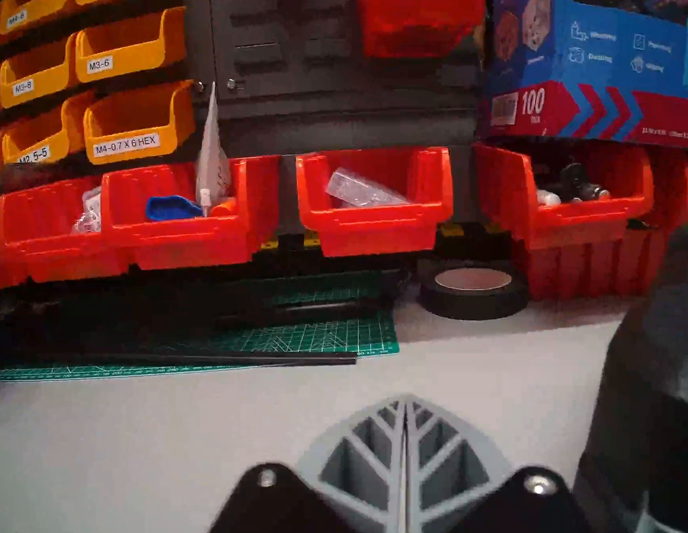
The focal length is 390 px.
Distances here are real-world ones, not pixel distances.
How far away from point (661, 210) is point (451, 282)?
20.3 centimetres

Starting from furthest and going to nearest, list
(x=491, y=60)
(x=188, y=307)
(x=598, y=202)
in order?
(x=188, y=307), (x=491, y=60), (x=598, y=202)

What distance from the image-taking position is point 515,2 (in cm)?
27.6

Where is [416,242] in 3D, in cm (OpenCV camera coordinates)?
(5.2, -1.9, 28.4)

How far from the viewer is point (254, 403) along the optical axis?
0.260 metres

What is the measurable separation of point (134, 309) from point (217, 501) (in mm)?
345

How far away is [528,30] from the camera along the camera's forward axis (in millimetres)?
261

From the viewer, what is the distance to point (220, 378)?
297mm

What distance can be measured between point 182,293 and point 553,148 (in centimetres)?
45.5

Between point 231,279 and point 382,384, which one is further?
point 231,279

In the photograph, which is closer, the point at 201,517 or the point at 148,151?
the point at 201,517

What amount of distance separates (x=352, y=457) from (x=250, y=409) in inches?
7.06

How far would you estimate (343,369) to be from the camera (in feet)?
0.954

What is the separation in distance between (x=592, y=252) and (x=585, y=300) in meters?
0.052

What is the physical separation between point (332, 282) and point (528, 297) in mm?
237

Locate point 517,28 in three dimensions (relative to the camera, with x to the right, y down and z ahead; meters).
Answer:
(0.131, -0.190, 0.279)

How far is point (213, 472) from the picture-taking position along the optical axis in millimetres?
199

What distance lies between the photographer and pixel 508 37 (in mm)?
299

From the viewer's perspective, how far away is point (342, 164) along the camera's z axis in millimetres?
398

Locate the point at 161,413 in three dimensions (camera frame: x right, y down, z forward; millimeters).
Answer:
(-125, 98, 259)

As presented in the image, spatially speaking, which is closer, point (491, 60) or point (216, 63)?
point (491, 60)

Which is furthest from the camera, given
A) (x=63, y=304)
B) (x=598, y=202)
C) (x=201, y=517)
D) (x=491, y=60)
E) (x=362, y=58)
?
(x=63, y=304)

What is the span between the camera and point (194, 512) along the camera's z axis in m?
0.173
